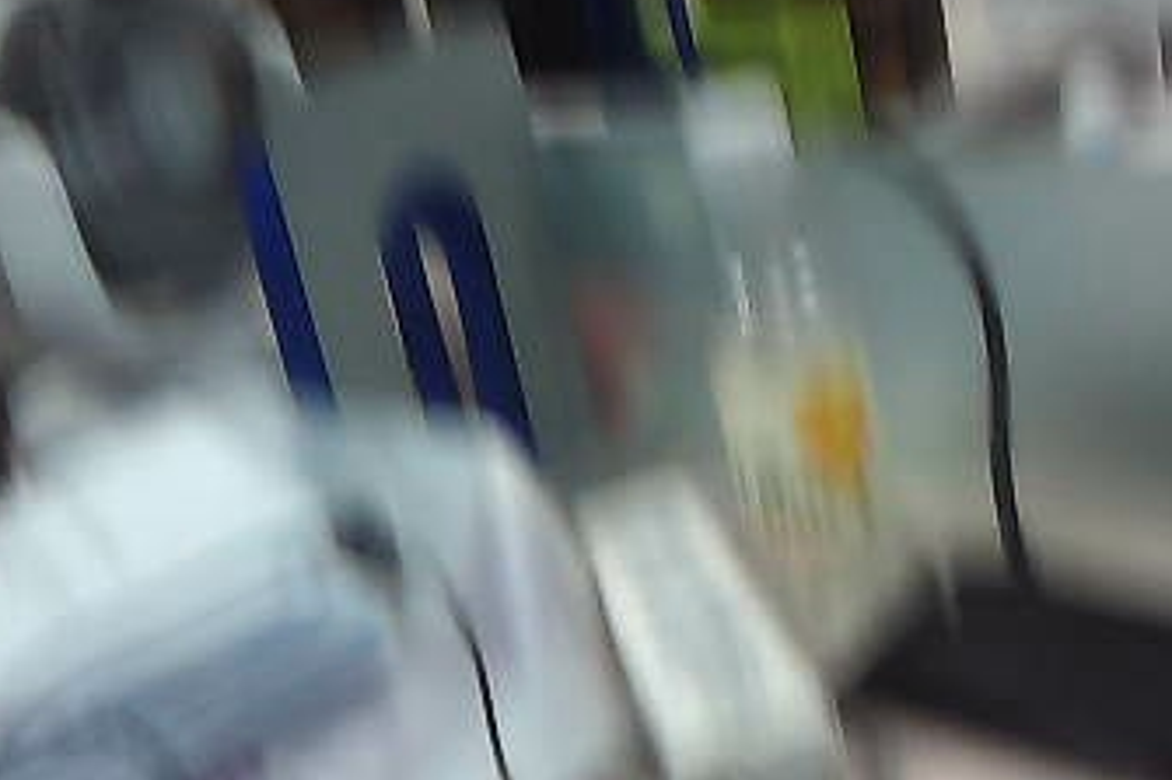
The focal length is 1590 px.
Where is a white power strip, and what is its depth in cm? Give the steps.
Location: (736, 711)
Opposite edges: (631, 681), (779, 625)
Span in pixels = √((779 − 631)² + (681 − 625)²) = 158 px
Real span ≈ 5.7 cm
Depth = focal length × real span / span in pixels = 1590 × 5.7 / 158 = 57.4 cm
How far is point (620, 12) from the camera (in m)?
1.040
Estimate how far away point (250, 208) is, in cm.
72.4
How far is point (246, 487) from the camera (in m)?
0.694
